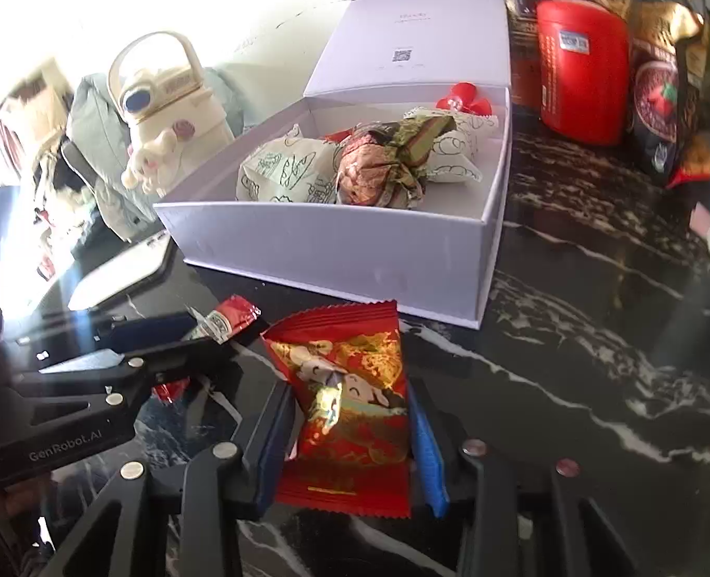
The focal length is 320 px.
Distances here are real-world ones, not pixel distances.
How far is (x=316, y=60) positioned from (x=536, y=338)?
29.03 inches

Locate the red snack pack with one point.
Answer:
[350, 398]

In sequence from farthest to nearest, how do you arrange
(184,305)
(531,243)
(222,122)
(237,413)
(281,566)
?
1. (222,122)
2. (184,305)
3. (531,243)
4. (237,413)
5. (281,566)

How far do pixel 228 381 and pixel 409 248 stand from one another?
11.1 cm

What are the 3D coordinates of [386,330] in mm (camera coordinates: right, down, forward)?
(12, 16, 120)

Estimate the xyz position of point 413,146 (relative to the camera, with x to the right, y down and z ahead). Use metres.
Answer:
(0.031, -0.076, 0.158)

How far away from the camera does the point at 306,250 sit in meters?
0.16

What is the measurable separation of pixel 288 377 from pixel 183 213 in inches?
5.44

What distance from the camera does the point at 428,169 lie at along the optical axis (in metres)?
0.20

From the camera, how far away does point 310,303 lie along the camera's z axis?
0.580ft

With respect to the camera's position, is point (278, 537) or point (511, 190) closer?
point (278, 537)

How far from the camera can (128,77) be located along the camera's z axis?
19.3cm

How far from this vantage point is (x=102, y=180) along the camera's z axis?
0.59 m

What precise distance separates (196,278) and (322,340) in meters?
0.15

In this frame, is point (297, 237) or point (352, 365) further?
point (297, 237)

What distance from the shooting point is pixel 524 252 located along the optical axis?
6.59 inches

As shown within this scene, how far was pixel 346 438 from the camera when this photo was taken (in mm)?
98

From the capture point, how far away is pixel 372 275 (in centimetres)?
14.9
